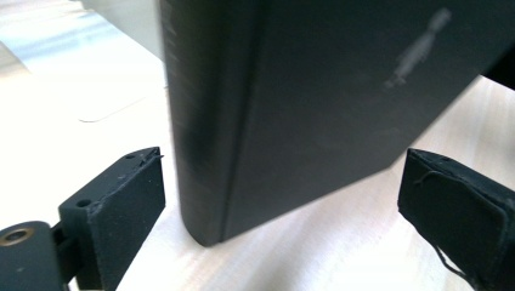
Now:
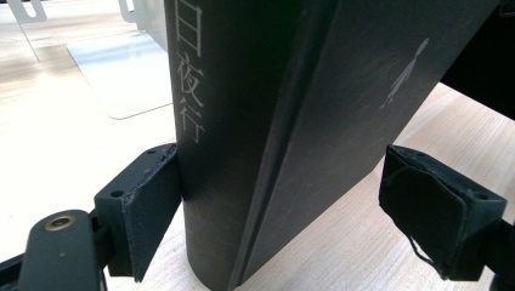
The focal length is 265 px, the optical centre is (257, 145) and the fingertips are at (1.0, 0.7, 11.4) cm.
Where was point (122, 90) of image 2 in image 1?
[85, 87]
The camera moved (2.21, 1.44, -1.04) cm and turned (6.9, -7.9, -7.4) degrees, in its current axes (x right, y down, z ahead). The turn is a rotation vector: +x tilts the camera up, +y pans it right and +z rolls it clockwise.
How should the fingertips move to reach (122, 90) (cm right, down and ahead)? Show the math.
Same point in image 1: (85, 87)
Lens distortion: small
Without the rotation = (85, 87) rotated by (-6.9, 7.9, 7.4) degrees = (142, 105)
Parallax in x = 142 - 122 = 20 px
Pixels from centre = 142 - 257 = -115 px
Depth = (focal length * move right - pixels from centre * move ahead) / parallax = (265 * 2.21 - (-115) * (-1.04)) / 20 = (585.65 - 119.6) / 20 = 466.05 / 20 = 23.3 cm
Right of the camera = (x - centre x) * depth / focal length = (122 - 257) * 23.3 / 265 = -11.9 cm
Down from the camera = (y - centre y) * depth / focal length = (90 - 145) * 23.3 / 265 = -4.8 cm
From the fingertips = (right, down, depth) - fingertips = (-11.9, -4.8, 23.3) - (1.0, 0.7, 11.4) = (-12.9, -5.5, 11.9) cm
Between the fingers? no
